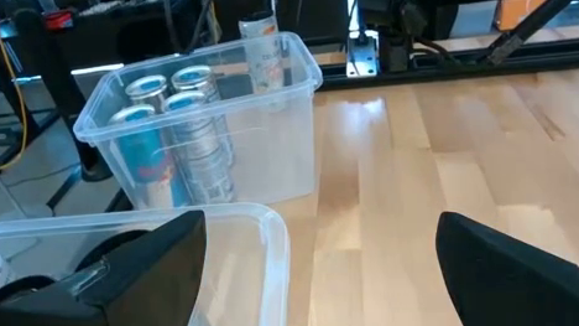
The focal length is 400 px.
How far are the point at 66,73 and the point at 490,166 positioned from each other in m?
2.124

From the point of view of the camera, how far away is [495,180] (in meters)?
0.468

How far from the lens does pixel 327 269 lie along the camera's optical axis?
40.2 cm

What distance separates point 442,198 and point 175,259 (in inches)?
16.60

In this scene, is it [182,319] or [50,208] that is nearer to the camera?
[182,319]

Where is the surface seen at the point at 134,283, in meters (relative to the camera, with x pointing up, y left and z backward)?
(-0.020, 0.026, -0.067)

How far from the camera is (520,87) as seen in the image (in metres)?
0.624

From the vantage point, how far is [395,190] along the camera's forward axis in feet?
1.581

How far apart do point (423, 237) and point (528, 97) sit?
1.085 ft

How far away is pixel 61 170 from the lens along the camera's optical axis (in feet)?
7.612

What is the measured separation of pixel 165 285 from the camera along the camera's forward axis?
79 mm

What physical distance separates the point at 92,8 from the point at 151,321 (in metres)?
2.336

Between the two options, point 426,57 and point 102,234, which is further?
point 426,57

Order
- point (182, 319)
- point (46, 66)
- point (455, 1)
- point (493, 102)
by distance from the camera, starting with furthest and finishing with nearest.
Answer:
point (46, 66), point (455, 1), point (493, 102), point (182, 319)

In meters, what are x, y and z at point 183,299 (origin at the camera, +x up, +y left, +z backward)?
(-0.031, 0.024, -0.090)

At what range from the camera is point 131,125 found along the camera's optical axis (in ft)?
1.281

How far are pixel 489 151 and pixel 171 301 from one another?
51.1 centimetres

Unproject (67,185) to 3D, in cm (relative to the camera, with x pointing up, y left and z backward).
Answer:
(-12.5, 124.8, -218.5)

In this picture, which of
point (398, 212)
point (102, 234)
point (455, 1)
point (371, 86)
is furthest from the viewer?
point (455, 1)

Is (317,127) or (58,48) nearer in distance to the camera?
(317,127)

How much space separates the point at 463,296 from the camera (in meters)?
0.093

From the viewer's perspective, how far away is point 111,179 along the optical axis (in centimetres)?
216.1

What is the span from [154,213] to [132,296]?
21.6 cm
